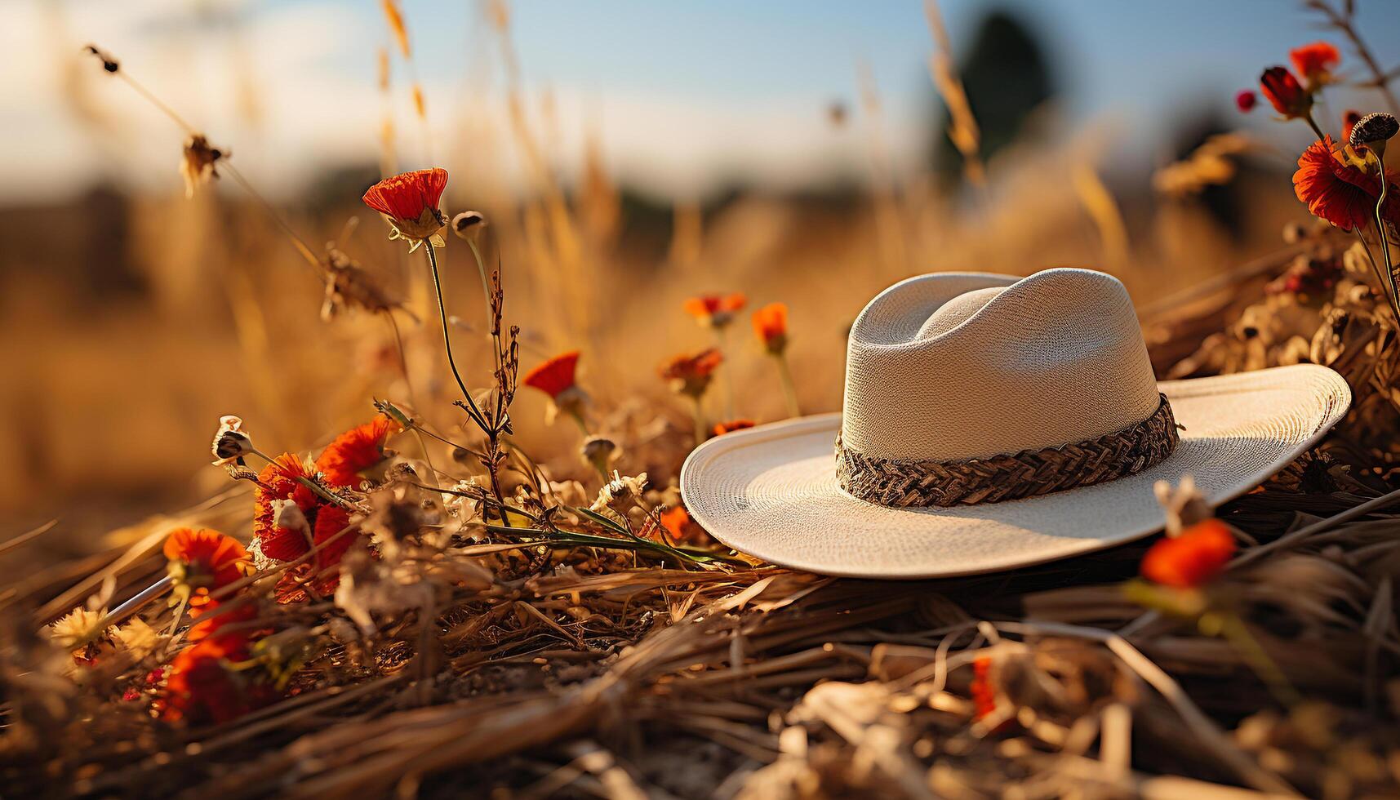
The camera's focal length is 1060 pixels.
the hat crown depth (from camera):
544 mm
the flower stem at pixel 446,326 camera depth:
589 mm
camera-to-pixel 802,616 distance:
554 mm
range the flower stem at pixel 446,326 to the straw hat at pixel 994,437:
303 mm
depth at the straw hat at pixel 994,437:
556 mm
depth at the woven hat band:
554 mm
